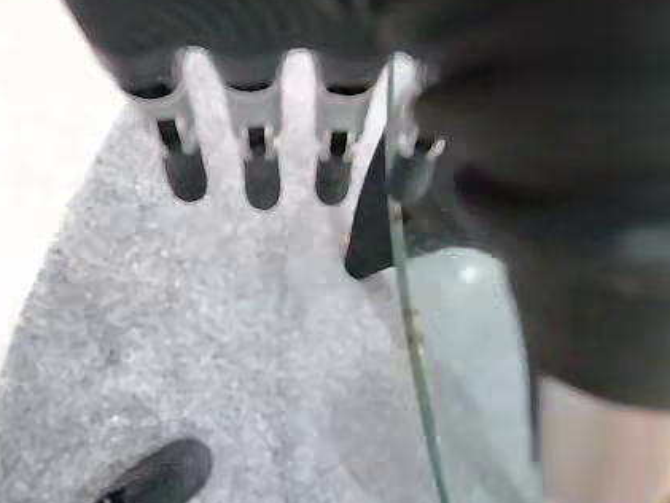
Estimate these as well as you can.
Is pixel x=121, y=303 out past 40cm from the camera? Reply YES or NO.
YES
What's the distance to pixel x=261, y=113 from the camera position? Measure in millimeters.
Close to 139mm.
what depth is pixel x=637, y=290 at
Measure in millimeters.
55mm from the camera.
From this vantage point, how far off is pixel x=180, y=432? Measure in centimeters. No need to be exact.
Depth: 57cm.
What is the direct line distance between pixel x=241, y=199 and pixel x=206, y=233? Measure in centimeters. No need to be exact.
approx 8cm
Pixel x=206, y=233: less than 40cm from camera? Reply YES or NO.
NO
